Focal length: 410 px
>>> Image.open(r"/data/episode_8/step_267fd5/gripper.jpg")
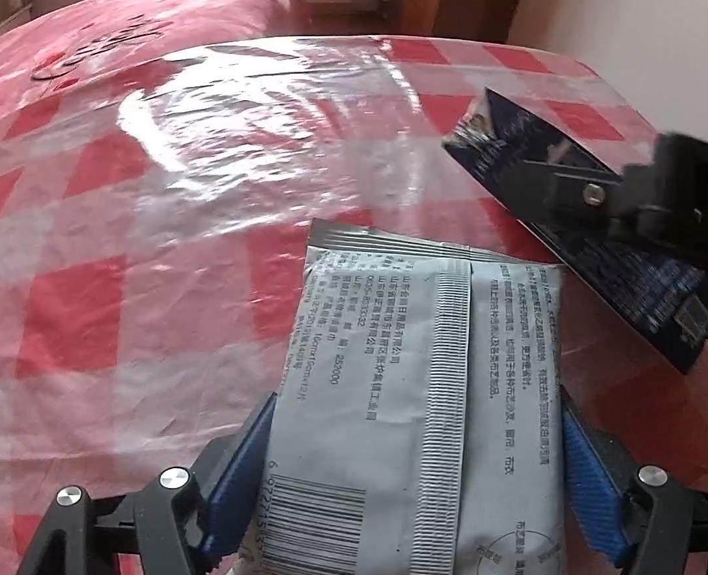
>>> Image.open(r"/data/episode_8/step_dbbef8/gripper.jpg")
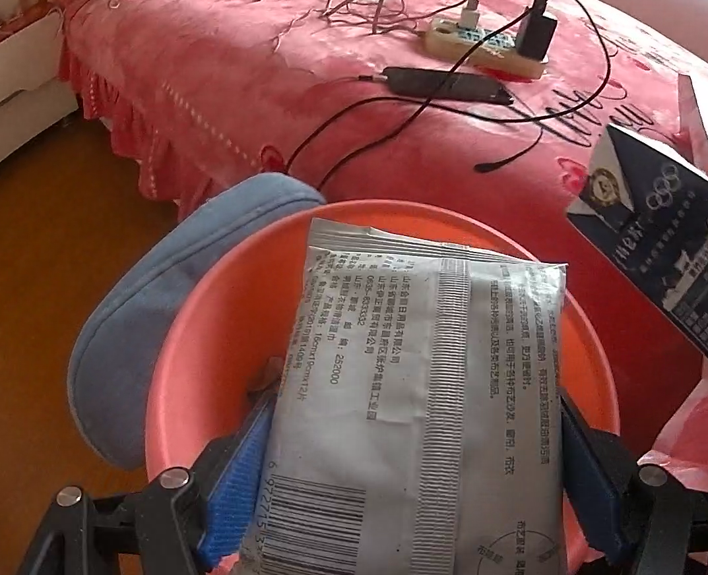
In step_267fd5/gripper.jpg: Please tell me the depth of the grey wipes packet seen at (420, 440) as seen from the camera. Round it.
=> It's roughly 9 cm from the lens.
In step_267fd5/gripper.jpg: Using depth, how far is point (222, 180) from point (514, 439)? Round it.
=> 17 cm or so.
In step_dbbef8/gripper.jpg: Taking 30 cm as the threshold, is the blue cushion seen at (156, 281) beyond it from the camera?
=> No.
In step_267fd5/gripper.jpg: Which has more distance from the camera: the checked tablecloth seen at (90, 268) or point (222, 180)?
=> The farther one is point (222, 180).
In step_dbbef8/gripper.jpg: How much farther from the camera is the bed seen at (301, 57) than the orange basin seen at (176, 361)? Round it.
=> Just about 25 cm.
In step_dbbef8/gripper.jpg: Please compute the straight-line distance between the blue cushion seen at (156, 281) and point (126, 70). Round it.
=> About 62 cm apart.
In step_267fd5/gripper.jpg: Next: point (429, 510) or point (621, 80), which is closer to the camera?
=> Point (429, 510) is closest.
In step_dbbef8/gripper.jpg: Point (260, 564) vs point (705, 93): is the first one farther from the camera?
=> No.
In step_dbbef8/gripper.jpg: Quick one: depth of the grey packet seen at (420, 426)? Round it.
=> Somewhere near 10 cm.
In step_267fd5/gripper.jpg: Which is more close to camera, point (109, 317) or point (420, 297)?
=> That's point (420, 297).
